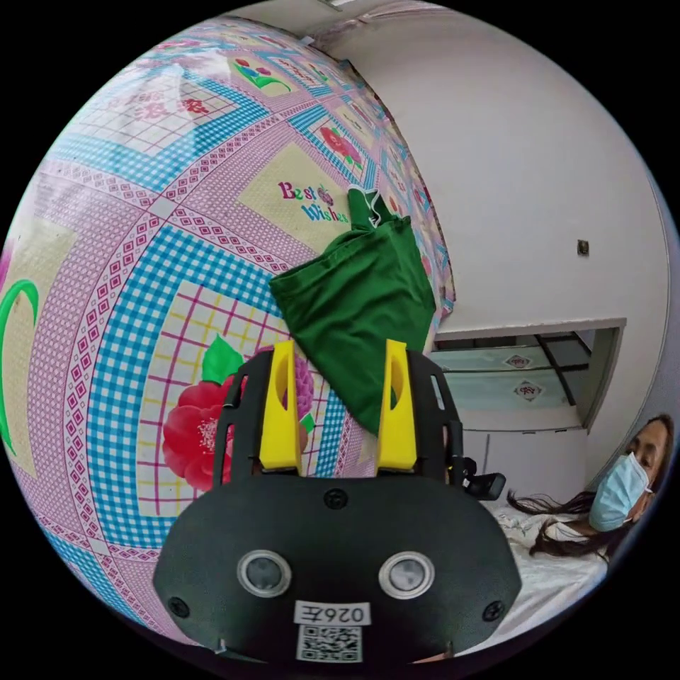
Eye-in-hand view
> Is the surface at column 421, row 516 less than 2 centimeters out from the lens? Yes or no?
No
> Quick one: depth of the surface at column 392, row 424? [cm]
About 7.4 centimeters
> Where along the depth axis is the surface at column 375, row 325, counting from the camera? [cm]
About 28.8 centimeters
> From the camera, how far is the surface at column 403, row 431? [cm]
About 7.1 centimeters
